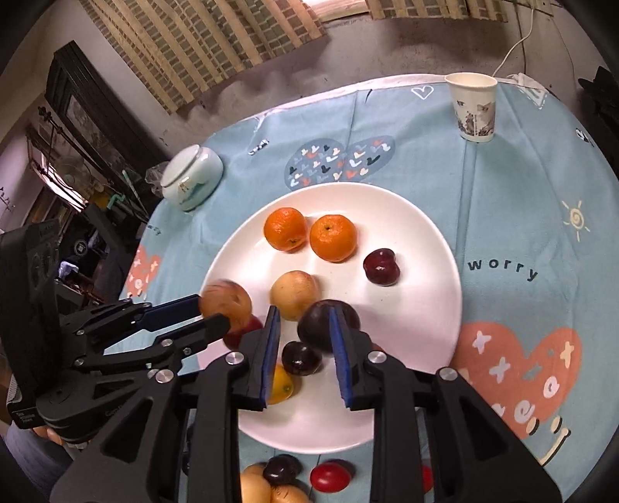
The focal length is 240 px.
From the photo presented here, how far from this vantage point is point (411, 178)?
245mm

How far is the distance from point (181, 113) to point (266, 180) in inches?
45.18

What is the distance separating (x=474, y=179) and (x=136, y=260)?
592 mm

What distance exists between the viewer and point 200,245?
0.347 meters

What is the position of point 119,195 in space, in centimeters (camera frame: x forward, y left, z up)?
(130.9, 136.7, 42.3)

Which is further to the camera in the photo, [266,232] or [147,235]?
[147,235]

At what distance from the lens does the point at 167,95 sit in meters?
0.860

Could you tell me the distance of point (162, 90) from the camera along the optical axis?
0.828 meters

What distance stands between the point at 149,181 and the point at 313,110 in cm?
95.0

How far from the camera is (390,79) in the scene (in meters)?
0.364

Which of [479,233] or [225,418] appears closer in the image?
[225,418]

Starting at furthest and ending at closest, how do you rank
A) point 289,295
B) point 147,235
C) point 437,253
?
1. point 147,235
2. point 289,295
3. point 437,253

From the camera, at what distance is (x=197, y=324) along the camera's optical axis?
13.3 cm

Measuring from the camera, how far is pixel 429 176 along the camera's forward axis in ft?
0.771

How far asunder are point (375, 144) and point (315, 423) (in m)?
0.330

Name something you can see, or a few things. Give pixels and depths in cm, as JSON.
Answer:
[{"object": "dark purple fruit", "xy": [317, 325], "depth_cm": 15.7}, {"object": "tan striped fruit", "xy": [226, 304], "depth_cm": 16.2}, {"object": "white plate", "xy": [426, 271], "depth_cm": 17.7}]

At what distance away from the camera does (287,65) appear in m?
0.752

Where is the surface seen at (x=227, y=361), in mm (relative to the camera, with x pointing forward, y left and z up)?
(74, 28, -38)
